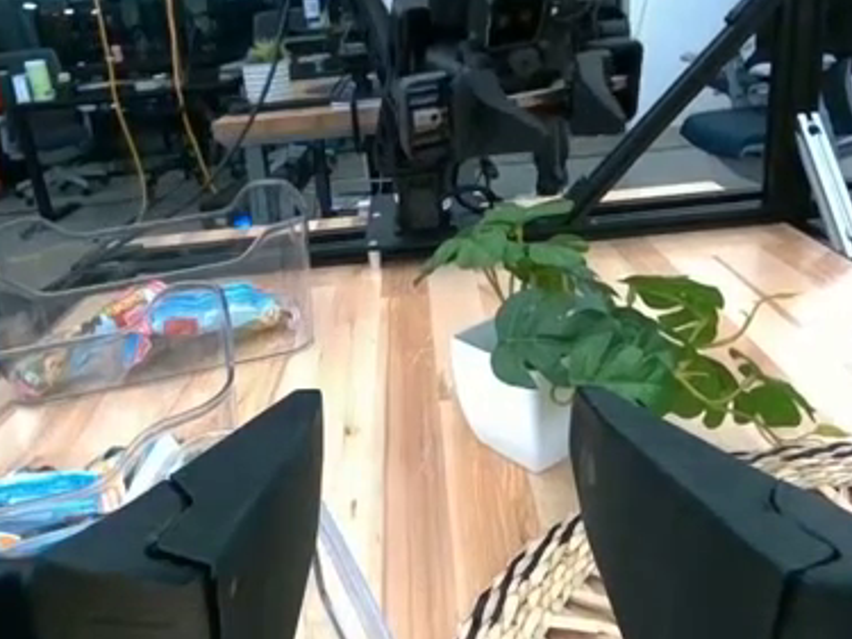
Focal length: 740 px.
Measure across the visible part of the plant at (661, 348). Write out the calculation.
Real size ≈ 24.6 cm
Edge pixels: (441, 248), (840, 431)
Size in the image = sqrt((840 - 441)^2 + (431 - 248)^2) = 439 px
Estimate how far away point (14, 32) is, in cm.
397.5
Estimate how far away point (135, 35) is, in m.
3.996
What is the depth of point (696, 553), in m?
0.071
